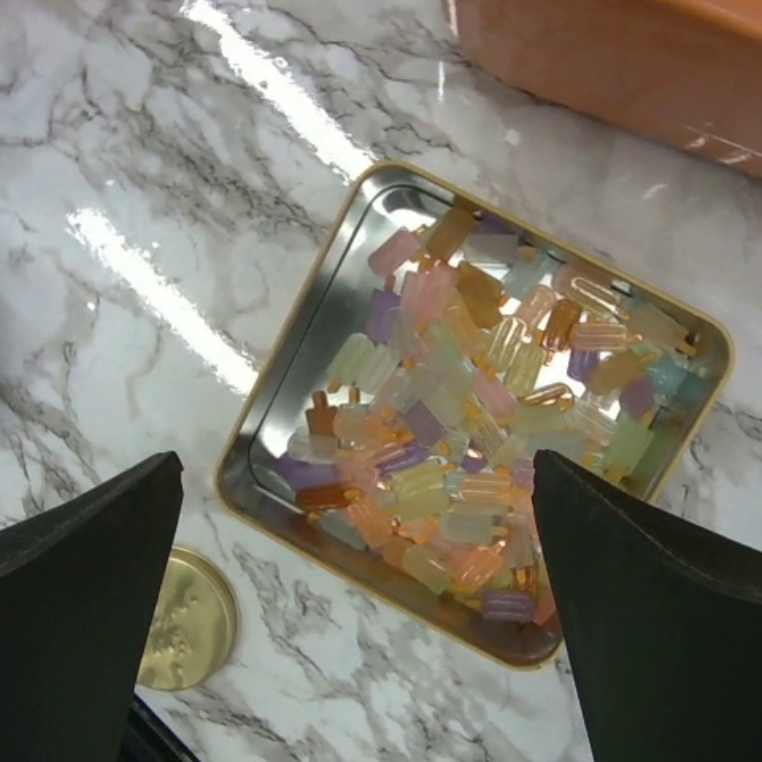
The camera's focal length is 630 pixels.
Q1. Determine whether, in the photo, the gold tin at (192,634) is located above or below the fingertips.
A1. In the photo, the gold tin at (192,634) is below the fingertips.

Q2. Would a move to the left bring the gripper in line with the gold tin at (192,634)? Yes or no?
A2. yes

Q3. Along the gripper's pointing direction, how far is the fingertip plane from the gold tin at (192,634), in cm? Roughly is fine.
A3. 4 cm from the fingertips.

